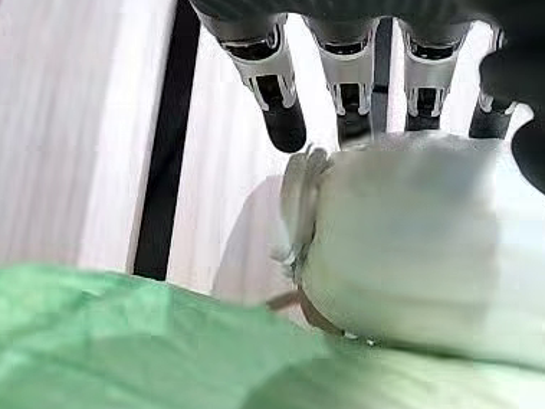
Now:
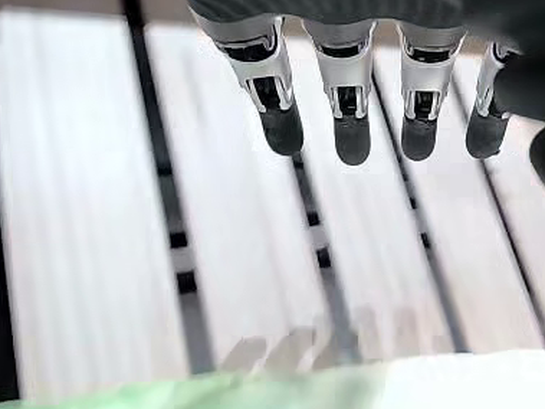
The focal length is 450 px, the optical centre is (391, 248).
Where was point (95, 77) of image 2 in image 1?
out of view
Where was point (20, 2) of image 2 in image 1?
out of view
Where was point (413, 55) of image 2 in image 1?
on the gripper
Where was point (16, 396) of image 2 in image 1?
[160, 280]
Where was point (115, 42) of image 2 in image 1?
out of view
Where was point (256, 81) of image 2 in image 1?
on the gripper
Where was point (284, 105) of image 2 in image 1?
on the gripper
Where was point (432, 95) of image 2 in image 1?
on the gripper
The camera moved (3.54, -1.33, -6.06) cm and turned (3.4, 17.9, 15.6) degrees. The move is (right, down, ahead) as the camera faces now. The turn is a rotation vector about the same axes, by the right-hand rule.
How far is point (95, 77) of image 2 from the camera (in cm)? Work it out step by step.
In image 1: out of view, so can't triangulate
Depth ~ 24.1 cm
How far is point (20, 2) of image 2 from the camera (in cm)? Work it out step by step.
In image 1: out of view, so can't triangulate
Depth ~ 23.4 cm
